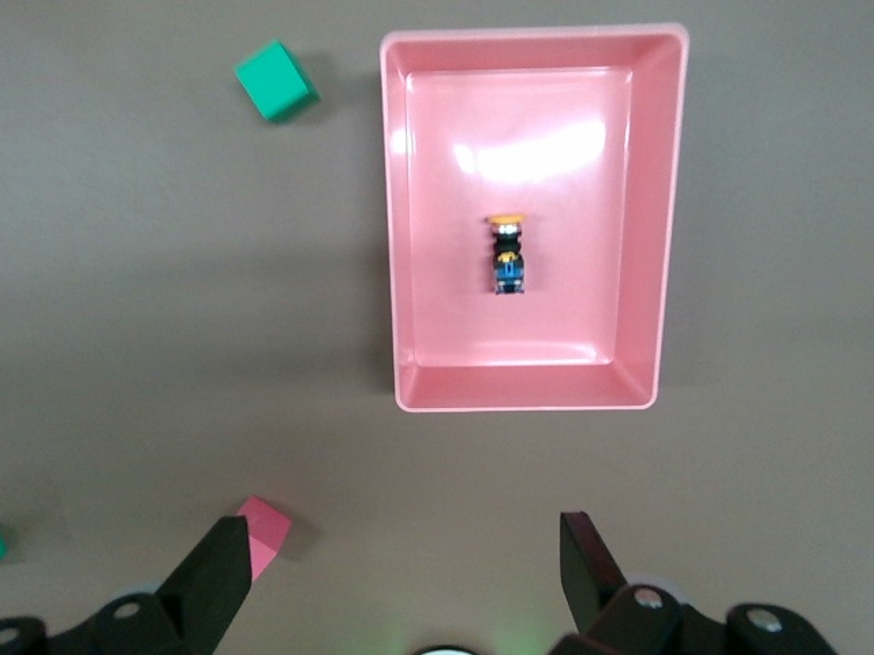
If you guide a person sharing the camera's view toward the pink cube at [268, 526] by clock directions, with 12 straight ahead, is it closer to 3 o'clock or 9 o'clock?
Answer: 9 o'clock
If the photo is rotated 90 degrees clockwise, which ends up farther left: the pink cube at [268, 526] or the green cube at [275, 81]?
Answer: The pink cube
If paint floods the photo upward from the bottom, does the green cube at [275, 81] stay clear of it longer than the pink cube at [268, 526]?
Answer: Yes
